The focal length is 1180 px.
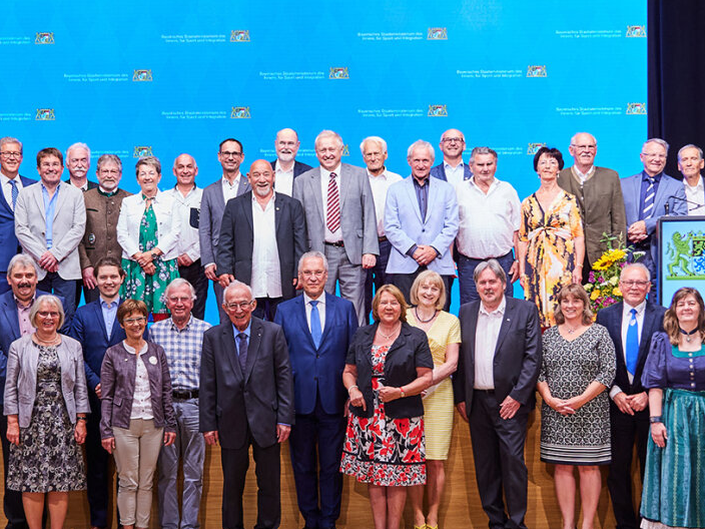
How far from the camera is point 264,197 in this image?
21.0ft

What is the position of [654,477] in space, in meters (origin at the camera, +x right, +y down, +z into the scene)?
(1.40, 0.99, 5.64)

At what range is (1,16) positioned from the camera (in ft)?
28.6

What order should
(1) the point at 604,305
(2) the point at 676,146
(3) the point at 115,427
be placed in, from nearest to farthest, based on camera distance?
(3) the point at 115,427, (1) the point at 604,305, (2) the point at 676,146

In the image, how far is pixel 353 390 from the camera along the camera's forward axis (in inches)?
215

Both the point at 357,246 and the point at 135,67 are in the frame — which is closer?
the point at 357,246

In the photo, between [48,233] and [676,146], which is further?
[676,146]

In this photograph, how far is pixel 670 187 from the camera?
23.7ft

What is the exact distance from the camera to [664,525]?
18.4ft

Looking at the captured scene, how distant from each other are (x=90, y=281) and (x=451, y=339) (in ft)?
7.21

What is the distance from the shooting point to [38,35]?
8.75m

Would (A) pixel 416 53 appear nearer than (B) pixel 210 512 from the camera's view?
No

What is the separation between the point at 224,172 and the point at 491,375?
2123 millimetres

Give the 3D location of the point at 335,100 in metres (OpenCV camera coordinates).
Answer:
(-0.13, -1.22, 8.87)

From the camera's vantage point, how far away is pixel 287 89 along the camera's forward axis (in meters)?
8.85

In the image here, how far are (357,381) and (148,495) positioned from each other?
3.67ft

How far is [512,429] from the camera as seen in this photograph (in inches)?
223

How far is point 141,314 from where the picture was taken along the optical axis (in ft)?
17.7

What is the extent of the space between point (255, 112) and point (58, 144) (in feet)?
4.90

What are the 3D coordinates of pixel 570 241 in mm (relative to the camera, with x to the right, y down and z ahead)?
(1189, -122, 6653)

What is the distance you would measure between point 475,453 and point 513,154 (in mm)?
3637

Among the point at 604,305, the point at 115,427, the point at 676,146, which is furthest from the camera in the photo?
the point at 676,146

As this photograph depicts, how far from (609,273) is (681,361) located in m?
1.19
